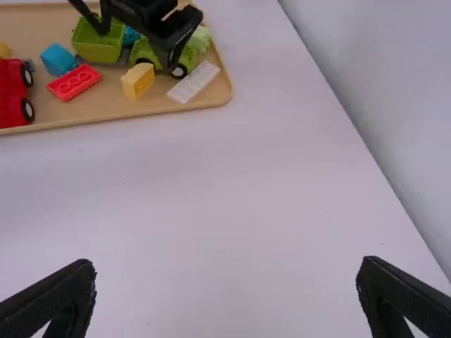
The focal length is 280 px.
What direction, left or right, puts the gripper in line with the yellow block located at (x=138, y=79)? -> left
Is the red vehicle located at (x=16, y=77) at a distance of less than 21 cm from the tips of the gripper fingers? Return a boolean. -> false
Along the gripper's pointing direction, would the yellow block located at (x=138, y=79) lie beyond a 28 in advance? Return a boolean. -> false
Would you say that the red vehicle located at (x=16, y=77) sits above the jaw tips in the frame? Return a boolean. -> true
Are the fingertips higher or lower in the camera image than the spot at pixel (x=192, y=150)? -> lower
